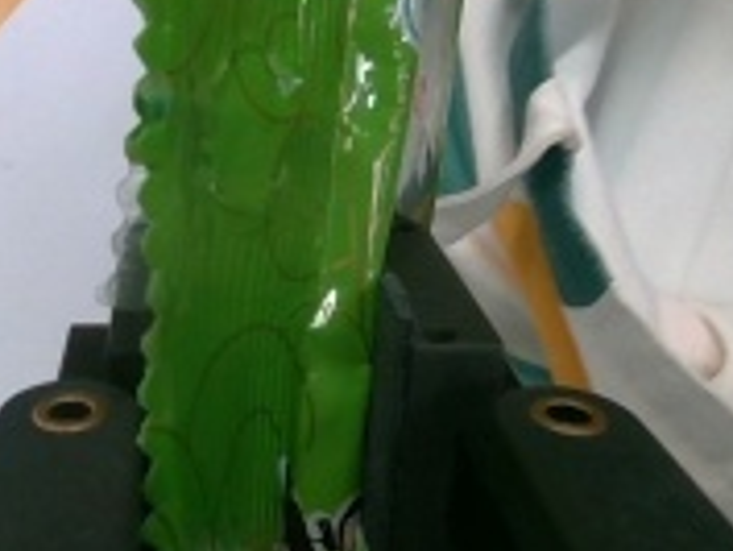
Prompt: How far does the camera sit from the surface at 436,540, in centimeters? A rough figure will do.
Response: Roughly 9 cm.

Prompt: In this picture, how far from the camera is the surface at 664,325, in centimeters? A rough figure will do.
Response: Approximately 32 cm.

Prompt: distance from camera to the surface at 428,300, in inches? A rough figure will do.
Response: Maybe 4 in.

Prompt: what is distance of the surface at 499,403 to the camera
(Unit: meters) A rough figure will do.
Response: It's roughly 0.08 m from the lens.

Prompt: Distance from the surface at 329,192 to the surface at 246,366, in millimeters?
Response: I'd say 20 mm.

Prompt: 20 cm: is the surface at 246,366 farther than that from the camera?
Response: No

